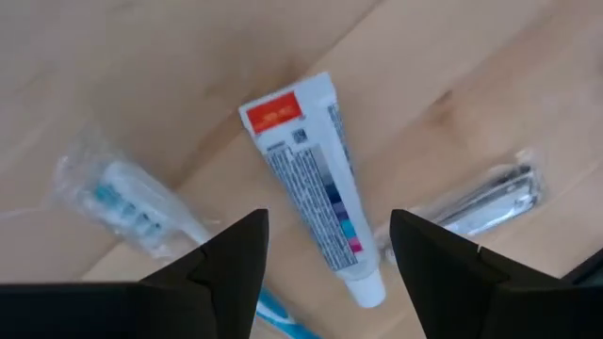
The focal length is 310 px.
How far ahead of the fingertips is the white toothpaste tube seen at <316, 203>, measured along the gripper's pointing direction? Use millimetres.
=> It's 15 millimetres.
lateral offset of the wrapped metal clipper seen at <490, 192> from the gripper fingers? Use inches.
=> Approximately 3.1 inches to the right.
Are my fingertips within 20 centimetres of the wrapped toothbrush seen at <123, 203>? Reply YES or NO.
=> YES.
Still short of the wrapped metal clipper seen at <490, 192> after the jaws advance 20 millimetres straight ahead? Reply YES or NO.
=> YES.
